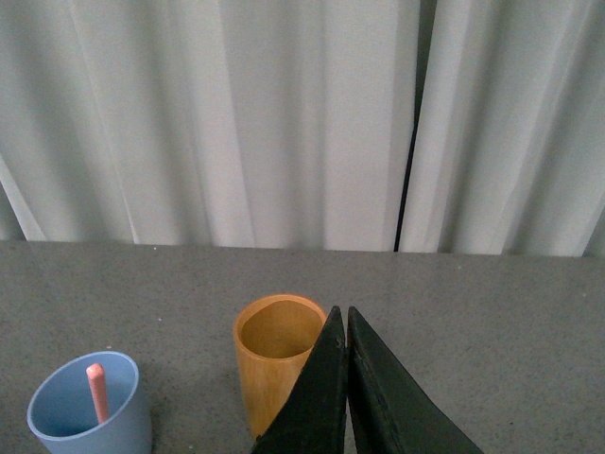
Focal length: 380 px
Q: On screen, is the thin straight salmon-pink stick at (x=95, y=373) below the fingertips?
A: yes
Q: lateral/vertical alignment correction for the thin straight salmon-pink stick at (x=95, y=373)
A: left: 12.1 centimeters, down: 9.8 centimeters
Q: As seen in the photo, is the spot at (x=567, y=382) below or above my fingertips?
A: below
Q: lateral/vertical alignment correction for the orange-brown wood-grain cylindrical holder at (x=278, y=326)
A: left: 3.3 centimeters, down: 19.2 centimeters
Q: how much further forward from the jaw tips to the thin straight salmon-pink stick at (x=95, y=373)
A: roughly 6.1 centimeters
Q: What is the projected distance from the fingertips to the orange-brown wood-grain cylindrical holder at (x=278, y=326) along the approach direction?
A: roughly 19.4 centimeters
